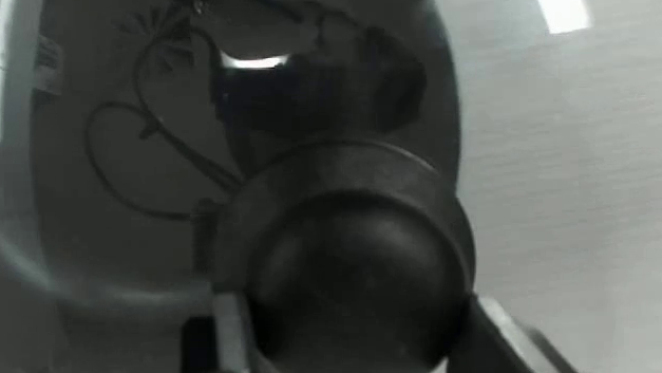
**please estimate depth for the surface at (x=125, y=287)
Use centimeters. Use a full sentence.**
Along the camera's viewing axis, the surface at (x=125, y=287) is 23.4 cm out.

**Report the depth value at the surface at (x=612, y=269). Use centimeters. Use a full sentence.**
From the lens, the surface at (x=612, y=269) is about 44.5 cm away.

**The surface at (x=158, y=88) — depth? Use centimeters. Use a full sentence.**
As far as I can tell, the surface at (x=158, y=88) is 22.3 cm from the camera.

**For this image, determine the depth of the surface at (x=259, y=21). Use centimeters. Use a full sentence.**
From where the picture was taken, the surface at (x=259, y=21) is about 22.2 cm away.

